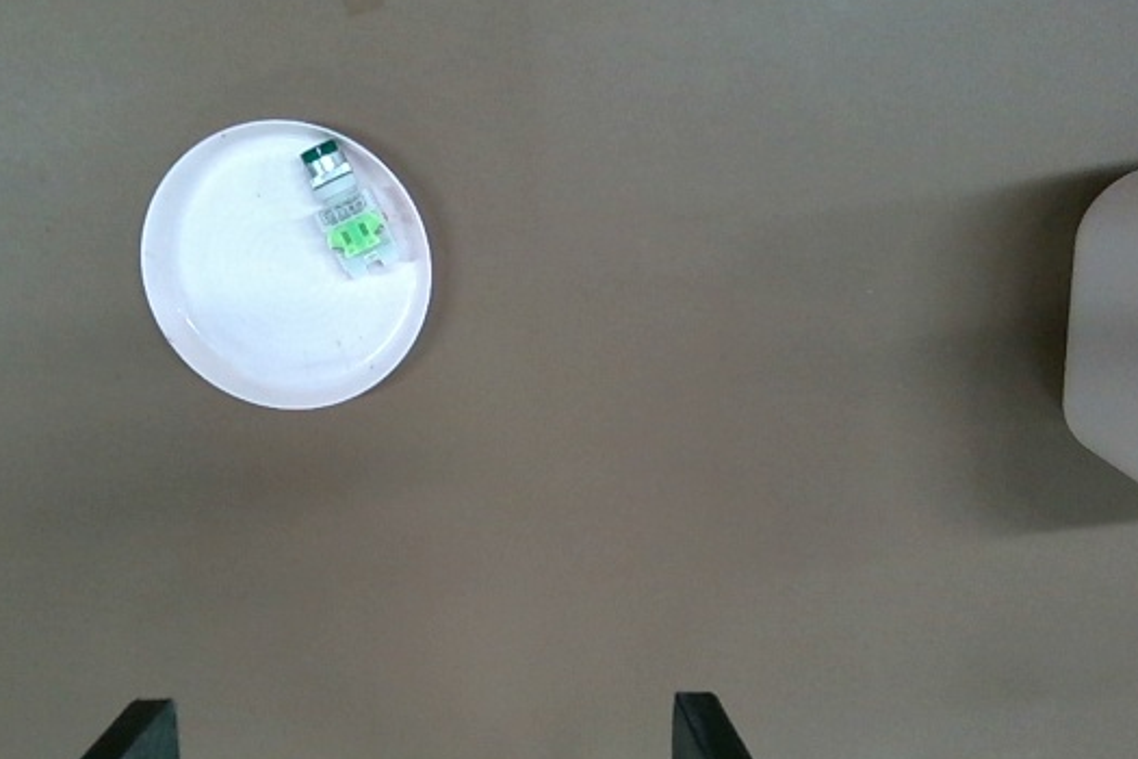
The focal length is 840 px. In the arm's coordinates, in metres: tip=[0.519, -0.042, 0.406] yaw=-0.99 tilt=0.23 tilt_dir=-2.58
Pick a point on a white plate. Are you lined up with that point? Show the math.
White plate: pixel (256, 306)
Spot straight below the gripper: (469, 295)
Error right in the picture ≈ -0.142 m
Error up in the picture ≈ -0.005 m
Picture right, in the arm's axes = (cos(yaw), sin(yaw)) = (cos(-0.99), sin(-0.99)) = (0.549, -0.836)
Picture up, in the arm's axes = (-sin(yaw), cos(yaw)) = (0.836, 0.549)
Move = error right × picture right + error up × picture up = -0.142 × (0.549, -0.836) + (-0.005) × (0.836, 0.549) = (-0.082, 0.116) m
New position = tip + move = (0.519, -0.042) + (-0.082, 0.116) = (0.437, 0.074) m
Length of the move = √((-0.082)² + 0.116²) = 0.142 m
Lined up (within 0.02 m)? 0.142 ≥ 0.02, so no
